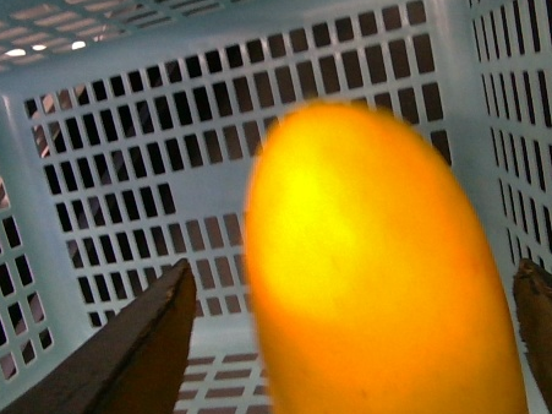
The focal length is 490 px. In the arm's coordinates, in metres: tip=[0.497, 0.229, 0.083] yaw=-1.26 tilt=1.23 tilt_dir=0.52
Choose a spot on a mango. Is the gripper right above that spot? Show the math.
Mango: pixel (372, 266)
Where the gripper would land: (342, 270)
Error right in the picture ≈ 0.011 m
Error up in the picture ≈ -0.007 m
Picture right, in the arm's axes = (cos(yaw), sin(yaw)) = (cos(-1.26), sin(-1.26)) = (0.306, -0.952)
Picture up, in the arm's axes = (-sin(yaw), cos(yaw)) = (0.952, 0.306)
Move = error right · picture right + error up · picture up = 0.011 · (0.306, -0.952) + (-0.007) · (0.952, 0.306) = (-0.003, -0.013) m
New position = tip + move = (0.497, 0.229) + (-0.003, -0.013) = (0.494, 0.216) m
Length of the move = √((-0.003)² + (-0.013)²) = 0.013 m
Lined up (within 0.02 m)? 0.013 < 0.02, so yes
